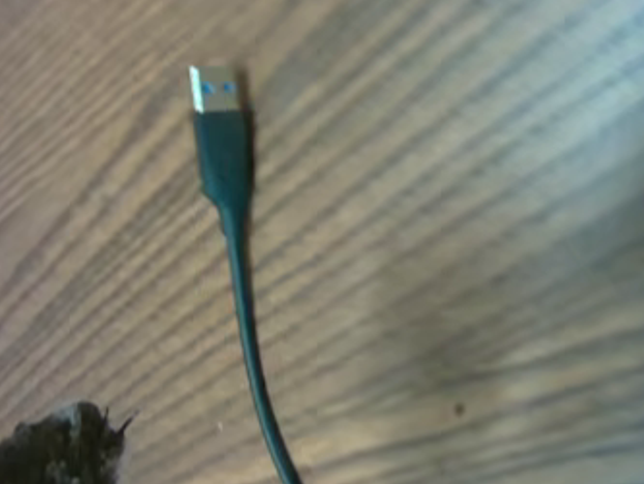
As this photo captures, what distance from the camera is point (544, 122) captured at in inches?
5.67

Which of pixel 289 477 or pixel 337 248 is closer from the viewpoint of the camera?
pixel 337 248

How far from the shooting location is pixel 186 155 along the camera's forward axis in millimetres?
211

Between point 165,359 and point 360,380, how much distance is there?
7.7 centimetres

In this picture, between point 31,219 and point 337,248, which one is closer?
point 337,248

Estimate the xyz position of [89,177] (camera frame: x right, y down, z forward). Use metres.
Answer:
(-0.080, -0.023, 0.237)

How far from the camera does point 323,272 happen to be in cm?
18.6

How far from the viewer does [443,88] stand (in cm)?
15.8

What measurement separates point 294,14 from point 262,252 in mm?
71

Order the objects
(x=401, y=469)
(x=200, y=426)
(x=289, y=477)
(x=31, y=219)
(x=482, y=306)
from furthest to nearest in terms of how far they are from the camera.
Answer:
(x=31, y=219) > (x=200, y=426) > (x=289, y=477) > (x=401, y=469) > (x=482, y=306)

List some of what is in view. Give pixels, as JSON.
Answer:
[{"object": "cord", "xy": [250, 357]}]

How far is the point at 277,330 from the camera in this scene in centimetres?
19.9

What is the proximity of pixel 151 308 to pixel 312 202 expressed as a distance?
0.077 meters

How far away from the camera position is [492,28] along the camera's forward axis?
148 millimetres

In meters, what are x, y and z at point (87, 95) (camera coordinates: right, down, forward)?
(-0.079, -0.051, 0.232)

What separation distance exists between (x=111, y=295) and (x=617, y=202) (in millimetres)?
177

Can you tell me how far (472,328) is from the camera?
0.533 feet

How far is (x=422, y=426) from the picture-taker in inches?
6.89
